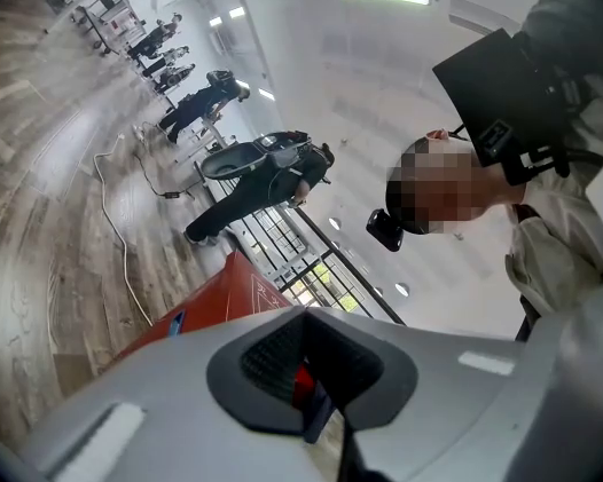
farther from lens, the point at [206, 254] or the point at [154, 257] - The point at [206, 254]
dist the point at [206, 254] to the point at [216, 210] - 405mm
Euclidean distance the point at [173, 254] to the point at [154, 257] - 181mm
camera depth of the point at [247, 145] - 1118mm
the point at [267, 200] distance from the point at [247, 145] - 444mm
the point at [267, 200] depth - 1318mm
